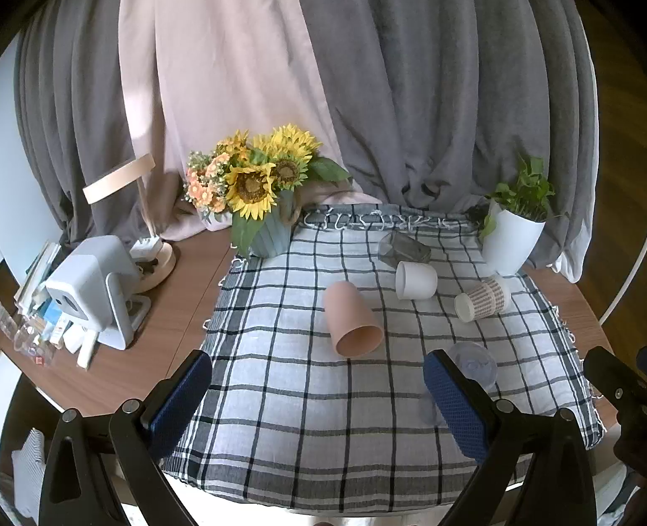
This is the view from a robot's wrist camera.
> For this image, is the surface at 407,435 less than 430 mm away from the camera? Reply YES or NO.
YES
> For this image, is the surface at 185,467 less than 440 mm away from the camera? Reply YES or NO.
YES
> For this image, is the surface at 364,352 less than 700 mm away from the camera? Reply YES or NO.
YES
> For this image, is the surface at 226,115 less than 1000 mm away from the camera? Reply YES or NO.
YES
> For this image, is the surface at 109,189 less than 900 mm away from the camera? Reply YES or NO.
YES
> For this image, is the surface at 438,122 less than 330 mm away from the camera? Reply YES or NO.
NO
